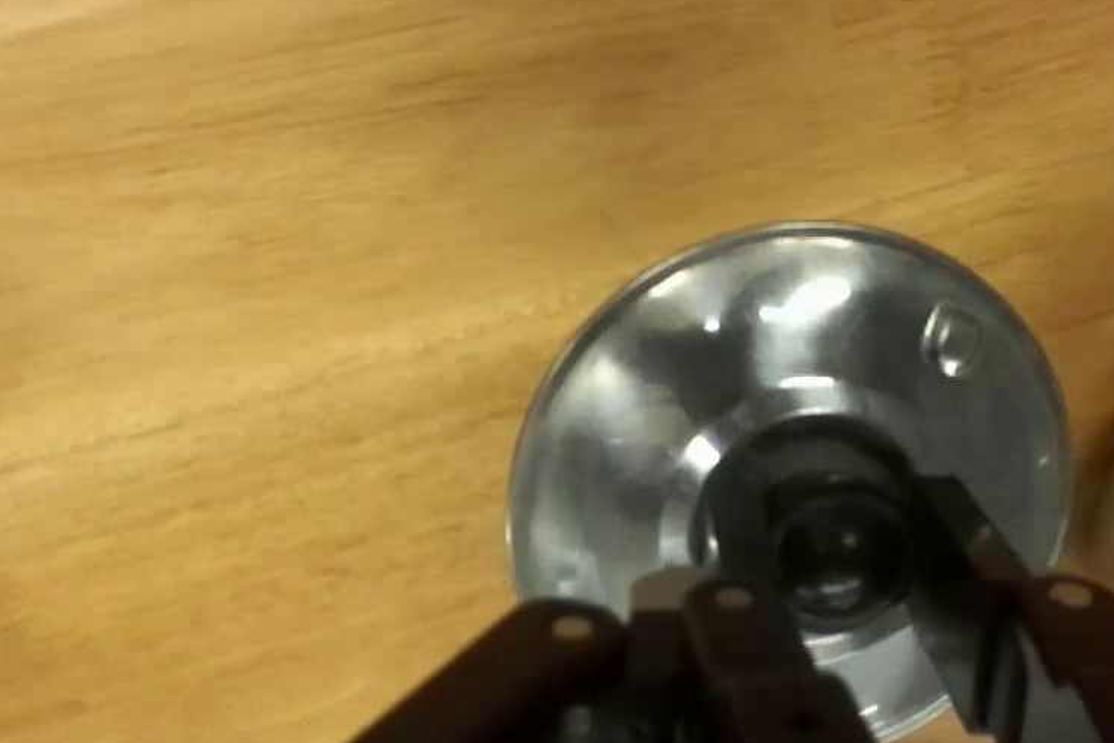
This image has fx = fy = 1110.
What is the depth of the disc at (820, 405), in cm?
18.6
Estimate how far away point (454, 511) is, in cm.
27.0
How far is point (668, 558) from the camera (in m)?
0.18
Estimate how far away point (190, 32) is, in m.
0.22
